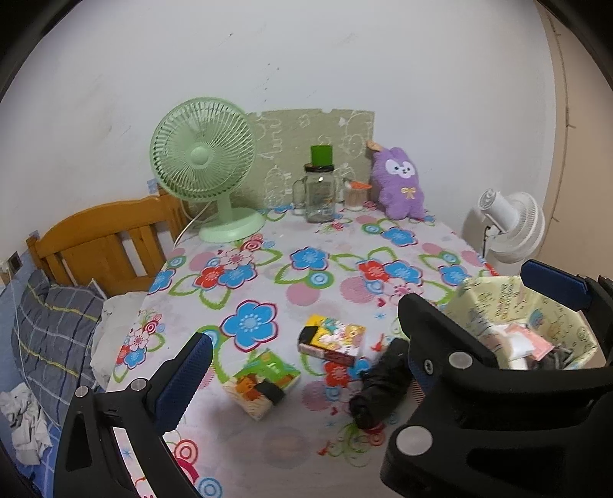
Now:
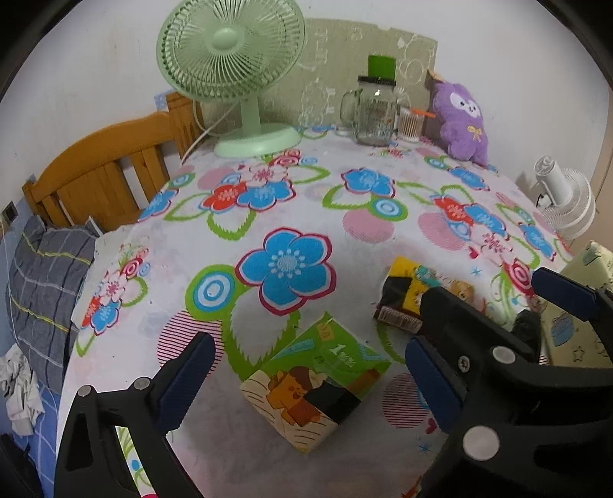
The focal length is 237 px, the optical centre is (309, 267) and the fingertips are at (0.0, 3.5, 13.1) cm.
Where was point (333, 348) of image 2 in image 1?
[268, 364]
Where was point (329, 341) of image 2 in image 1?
[267, 361]
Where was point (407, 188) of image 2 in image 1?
[338, 260]
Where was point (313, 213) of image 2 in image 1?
[268, 288]
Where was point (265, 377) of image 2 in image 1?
[235, 379]
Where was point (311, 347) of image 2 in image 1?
[257, 364]
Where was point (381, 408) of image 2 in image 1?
[301, 398]
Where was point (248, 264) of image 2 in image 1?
[227, 324]
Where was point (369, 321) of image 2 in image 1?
[296, 352]
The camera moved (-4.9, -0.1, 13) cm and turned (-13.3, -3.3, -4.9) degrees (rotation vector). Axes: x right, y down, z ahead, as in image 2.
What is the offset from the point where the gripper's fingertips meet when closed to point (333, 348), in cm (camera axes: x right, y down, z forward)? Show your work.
In image 1: (268, 364)
Lens distortion: too large to triangulate
Depth by eye: about 12.4 cm
Right of the camera: about 1.3 cm
Down from the camera: about 4.5 cm
Offset = (right, down, depth) - fingertips = (1.3, 4.5, 12.4) - (0.0, 3.5, 13.1) = (1.3, 1.0, -0.7) cm
Would the fingertips close on that exact spot? yes
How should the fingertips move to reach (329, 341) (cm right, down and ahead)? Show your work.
In image 1: (267, 361)
Lens distortion: too large to triangulate
Depth by eye: about 12.7 cm
Right of the camera = (x - centre x) * depth / focal length = (329 - 309) * 12.7 / 237 = 1.1 cm
Down from the camera = (y - centre y) * depth / focal length = (341 - 267) * 12.7 / 237 = 4.0 cm
Offset = (right, down, depth) - fingertips = (1.1, 4.0, 12.7) - (0.0, 3.5, 13.1) = (1.1, 0.5, -0.4) cm
Would the fingertips close on that exact spot? yes
